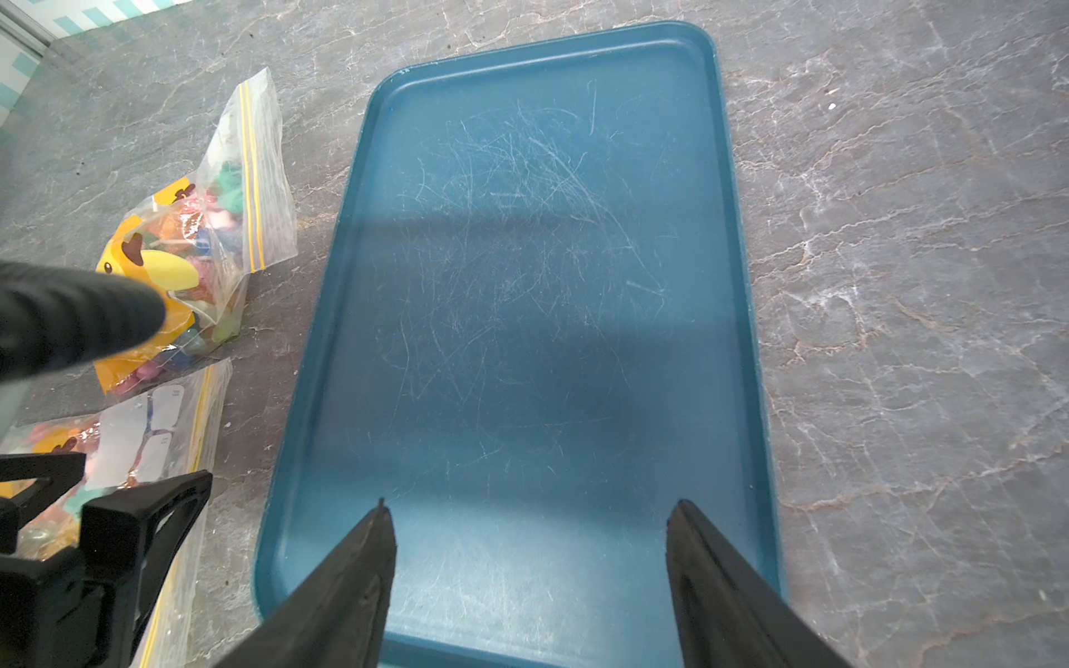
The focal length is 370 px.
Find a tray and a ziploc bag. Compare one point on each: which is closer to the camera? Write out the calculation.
Tray: at (529, 383), depth ≈ 22.1 cm
Ziploc bag: at (213, 228), depth ≈ 24.4 cm
Depths: 22.1 < 24.4
Closer: tray
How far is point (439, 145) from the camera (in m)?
0.302
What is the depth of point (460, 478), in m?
0.212
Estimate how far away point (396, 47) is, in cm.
36.2
